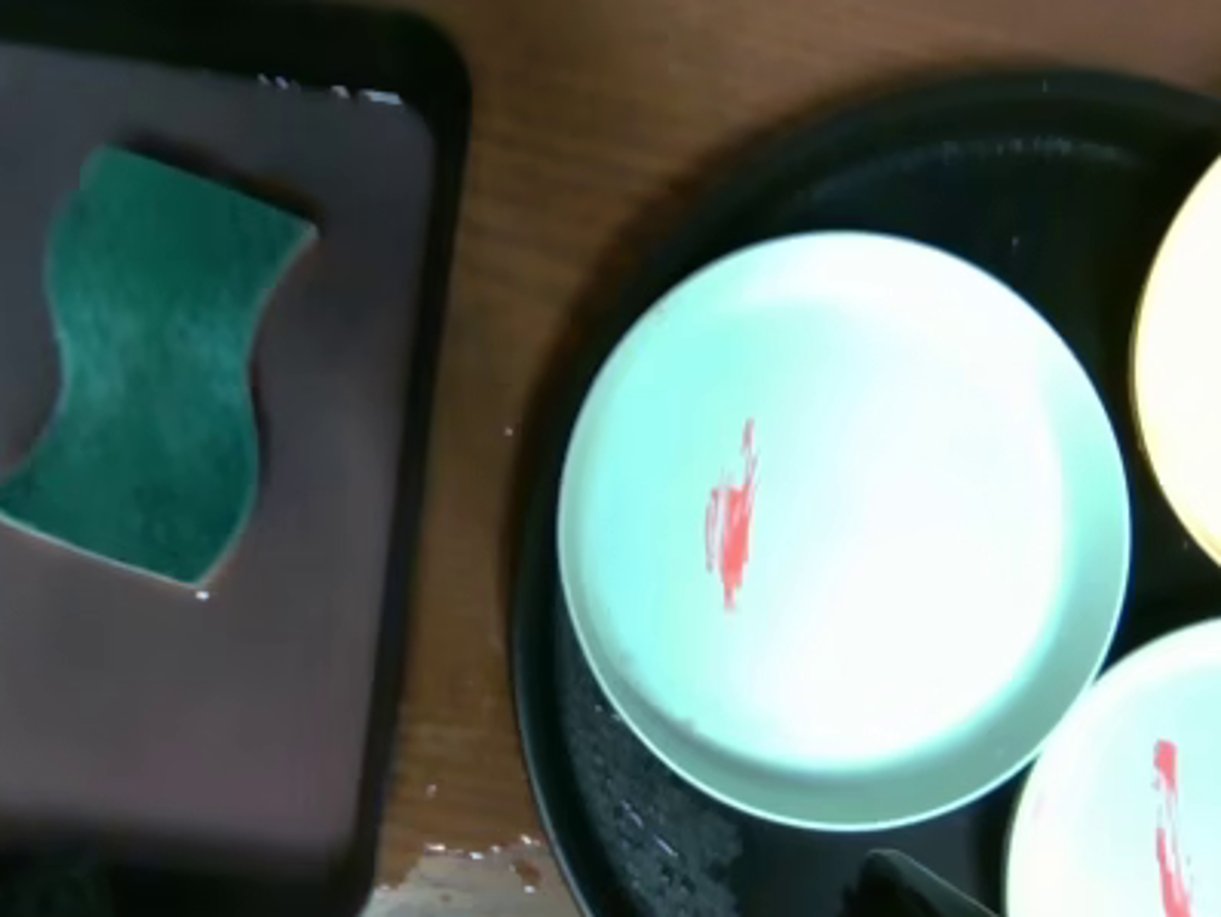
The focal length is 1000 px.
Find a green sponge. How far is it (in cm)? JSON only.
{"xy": [176, 249], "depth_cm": 28.6}
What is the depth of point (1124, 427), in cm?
33.5
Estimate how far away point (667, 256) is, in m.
0.32
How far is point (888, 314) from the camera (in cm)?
32.4
